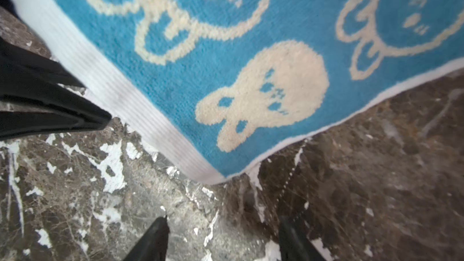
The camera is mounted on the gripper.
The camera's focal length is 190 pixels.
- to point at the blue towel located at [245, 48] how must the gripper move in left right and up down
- The sideways and vertical offset from the gripper's axis to the blue towel located at [245, 48] is 12 mm right and 74 mm up.
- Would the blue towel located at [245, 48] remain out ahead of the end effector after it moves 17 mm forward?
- Yes
